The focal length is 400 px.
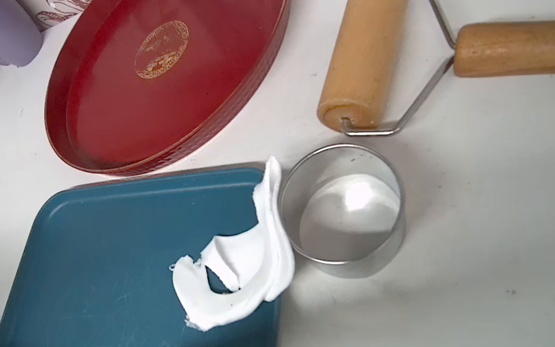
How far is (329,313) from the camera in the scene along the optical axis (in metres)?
0.248

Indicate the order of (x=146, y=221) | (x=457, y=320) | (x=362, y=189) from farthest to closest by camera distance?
(x=146, y=221) > (x=362, y=189) > (x=457, y=320)

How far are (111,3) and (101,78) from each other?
0.106 metres

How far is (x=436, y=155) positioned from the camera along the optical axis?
0.271m

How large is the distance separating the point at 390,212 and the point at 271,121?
4.52 inches

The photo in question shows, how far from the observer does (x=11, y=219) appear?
0.398 meters

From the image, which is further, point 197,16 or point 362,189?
point 197,16

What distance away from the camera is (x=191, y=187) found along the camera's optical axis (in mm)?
319

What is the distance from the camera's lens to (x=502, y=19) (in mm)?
298

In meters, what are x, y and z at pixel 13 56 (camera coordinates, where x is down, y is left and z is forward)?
(-0.161, 0.386, 0.522)

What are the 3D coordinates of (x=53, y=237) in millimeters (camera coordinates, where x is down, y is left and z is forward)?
(59, 221, 352)

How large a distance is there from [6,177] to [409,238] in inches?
17.87

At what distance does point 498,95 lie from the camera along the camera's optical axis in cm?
27.6

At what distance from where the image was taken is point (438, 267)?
24.2 cm

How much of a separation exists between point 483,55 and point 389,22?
60mm

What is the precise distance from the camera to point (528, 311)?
22.1 centimetres

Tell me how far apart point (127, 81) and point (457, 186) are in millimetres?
331

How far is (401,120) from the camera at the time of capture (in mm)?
267

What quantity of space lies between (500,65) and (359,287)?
14.1 cm

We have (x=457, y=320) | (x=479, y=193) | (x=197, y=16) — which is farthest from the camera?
(x=197, y=16)

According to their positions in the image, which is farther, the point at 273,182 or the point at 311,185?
the point at 311,185

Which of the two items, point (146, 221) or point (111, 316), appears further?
point (146, 221)

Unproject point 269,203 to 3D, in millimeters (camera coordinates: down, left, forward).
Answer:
(17, 7, 247)
